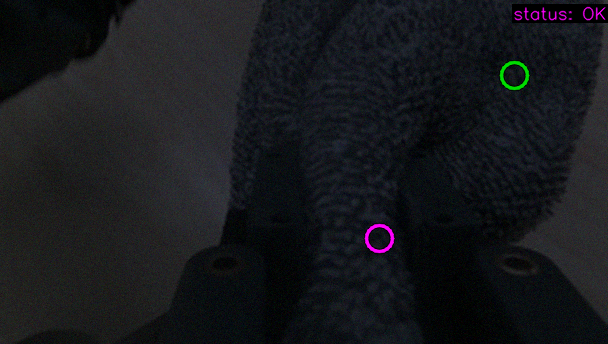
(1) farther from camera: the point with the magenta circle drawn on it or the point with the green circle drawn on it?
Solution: point with the green circle drawn on it
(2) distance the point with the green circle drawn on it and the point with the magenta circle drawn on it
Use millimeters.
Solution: 53
